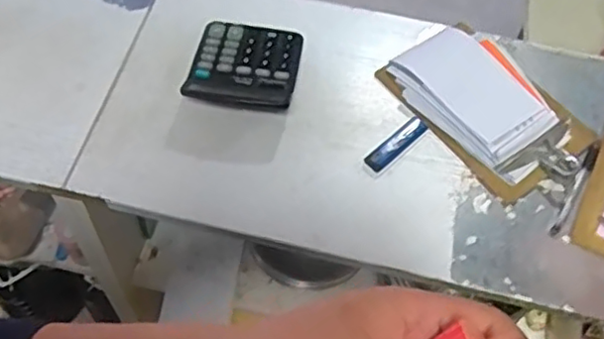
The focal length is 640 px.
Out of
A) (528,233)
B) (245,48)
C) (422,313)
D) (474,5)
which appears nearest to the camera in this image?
(422,313)

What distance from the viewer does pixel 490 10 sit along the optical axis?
246.8 centimetres

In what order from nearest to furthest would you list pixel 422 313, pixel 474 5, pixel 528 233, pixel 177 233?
pixel 422 313, pixel 528 233, pixel 177 233, pixel 474 5

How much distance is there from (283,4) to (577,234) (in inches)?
16.69

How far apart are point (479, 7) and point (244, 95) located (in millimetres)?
2022

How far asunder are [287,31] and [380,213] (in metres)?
0.253

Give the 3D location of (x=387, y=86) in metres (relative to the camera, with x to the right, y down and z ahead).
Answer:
(0.098, -0.095, 0.739)

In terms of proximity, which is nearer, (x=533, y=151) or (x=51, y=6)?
(x=533, y=151)

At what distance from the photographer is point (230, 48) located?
73.7 cm

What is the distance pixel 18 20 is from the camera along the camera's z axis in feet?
2.502

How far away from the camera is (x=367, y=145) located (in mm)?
700

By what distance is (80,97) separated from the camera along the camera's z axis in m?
0.704

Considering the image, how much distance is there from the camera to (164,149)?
0.678 metres

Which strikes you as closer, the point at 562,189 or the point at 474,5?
the point at 562,189

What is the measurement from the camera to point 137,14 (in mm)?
782

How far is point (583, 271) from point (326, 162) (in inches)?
10.94

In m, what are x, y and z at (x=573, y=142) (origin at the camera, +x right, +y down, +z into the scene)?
(0.295, -0.029, 0.706)

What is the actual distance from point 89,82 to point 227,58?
15.8 centimetres

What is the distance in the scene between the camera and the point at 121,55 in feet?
2.438

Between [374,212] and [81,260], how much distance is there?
17.61 inches

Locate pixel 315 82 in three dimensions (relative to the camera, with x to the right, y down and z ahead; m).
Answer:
(0.016, -0.099, 0.730)

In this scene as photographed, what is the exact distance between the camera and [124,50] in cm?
74.9

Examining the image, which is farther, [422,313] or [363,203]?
[363,203]
